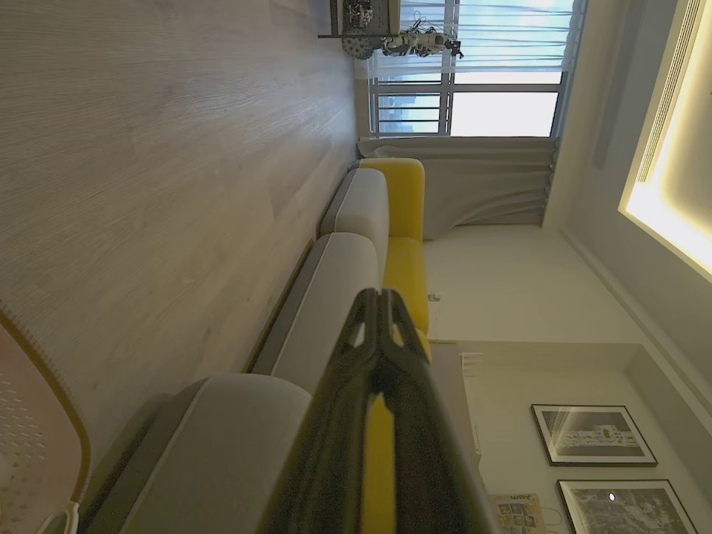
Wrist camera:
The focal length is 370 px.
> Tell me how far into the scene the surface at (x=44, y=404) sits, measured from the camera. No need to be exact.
Depth: 39 cm.
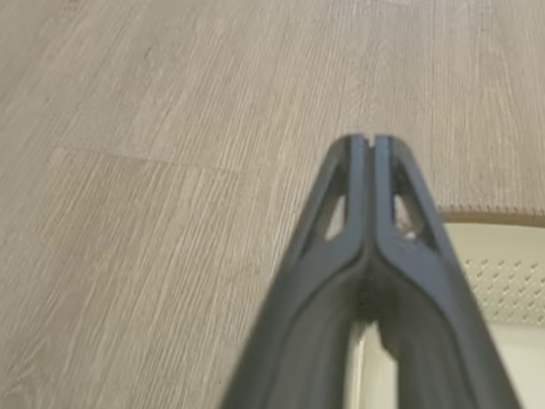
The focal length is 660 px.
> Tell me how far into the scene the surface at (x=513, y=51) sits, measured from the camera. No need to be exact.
Depth: 77 cm.
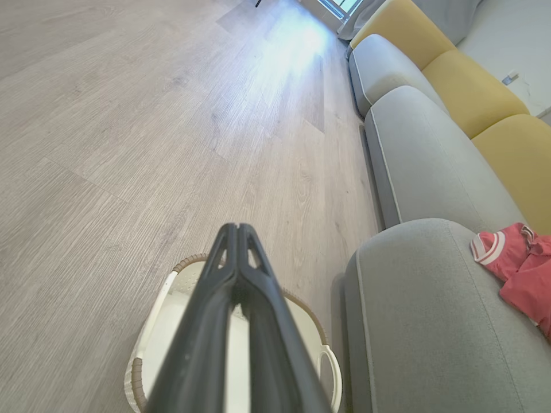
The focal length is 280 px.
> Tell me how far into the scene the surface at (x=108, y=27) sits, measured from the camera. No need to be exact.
Depth: 83 cm.
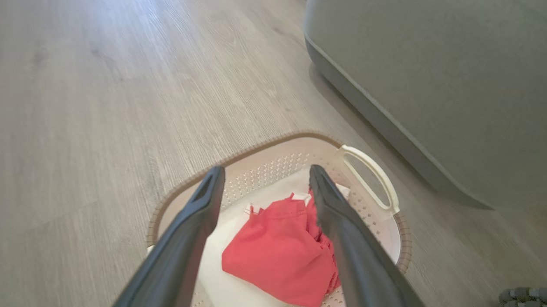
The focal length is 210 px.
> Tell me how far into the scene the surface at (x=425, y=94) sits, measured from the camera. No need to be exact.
Depth: 32 cm.
